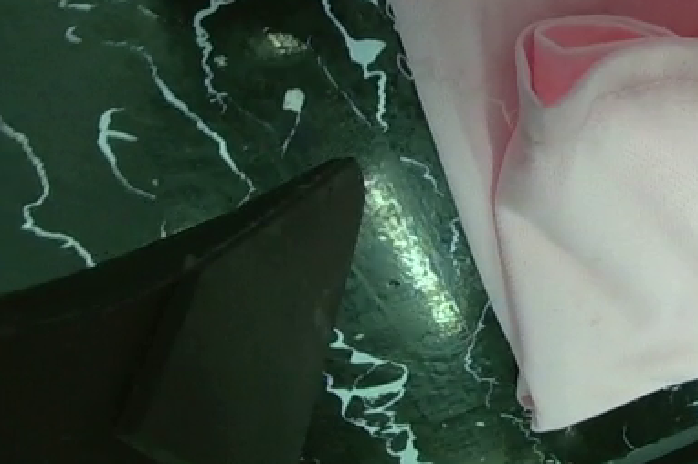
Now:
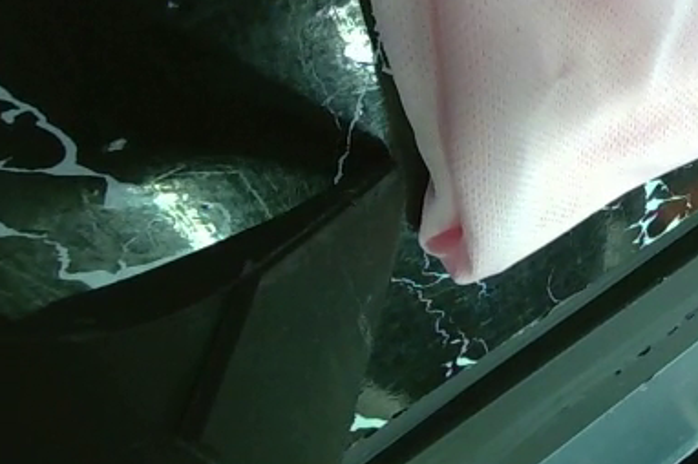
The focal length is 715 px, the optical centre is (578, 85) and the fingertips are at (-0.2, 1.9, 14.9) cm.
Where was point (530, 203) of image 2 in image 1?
[577, 387]
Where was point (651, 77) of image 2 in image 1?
[661, 328]
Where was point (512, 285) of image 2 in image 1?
[593, 433]
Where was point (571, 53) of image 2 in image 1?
[599, 313]
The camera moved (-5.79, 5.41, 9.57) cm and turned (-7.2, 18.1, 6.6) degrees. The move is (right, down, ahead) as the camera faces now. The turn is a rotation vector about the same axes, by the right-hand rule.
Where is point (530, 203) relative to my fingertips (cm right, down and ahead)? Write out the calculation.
In image 1: (577, 387)
Lens distortion: small
With the camera's turn undone = (577, 387) rotated by (7.2, -18.1, -6.6) degrees = (379, 307)
Disparity in x = 379 - 530 = -151 px
Pixels from centre = 379 - 578 = -199 px
Depth = (focal length * move right - pixels from centre * move ahead) / disparity = (715 * (-5.79) - (-199) * 9.57) / (-151) = (-4139.85 - (-1904.43)) / (-151) = -2235.42 / (-151) = 14.8 cm
Right of the camera = (x - centre x) * depth / focal length = (530 - 578) * 14.8 / 715 = -1.0 cm
Down from the camera = (y - centre y) * depth / focal length = (203 - 85) * 14.8 / 715 = 2.4 cm
Offset = (right, down, depth) - fingertips = (-1.0, 2.4, 14.8) - (-0.2, 1.9, 14.9) = (-0.8, 0.5, -0.1) cm
Between the fingers? yes
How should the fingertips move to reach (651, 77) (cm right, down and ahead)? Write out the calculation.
In image 1: (661, 328)
Lens distortion: small
With the camera's turn undone = (661, 328) rotated by (7.2, -18.1, -6.6) degrees = (456, 235)
Disparity in x = 456 - 651 = -195 px
Pixels from centre = 456 - 578 = -122 px
Depth = (focal length * move right - pixels from centre * move ahead) / disparity = (715 * (-5.79) - (-122) * 9.57) / (-195) = (-4139.85 - (-1167.54)) / (-195) = -2972.31 / (-195) = 15.2 cm
Right of the camera = (x - centre x) * depth / focal length = (651 - 578) * 15.2 / 715 = 1.6 cm
Down from the camera = (y - centre y) * depth / focal length = (77 - 85) * 15.2 / 715 = -0.2 cm
Offset = (right, down, depth) - fingertips = (1.6, -0.2, 15.2) - (-0.2, 1.9, 14.9) = (1.8, -2.1, 0.3) cm
Between the fingers? no
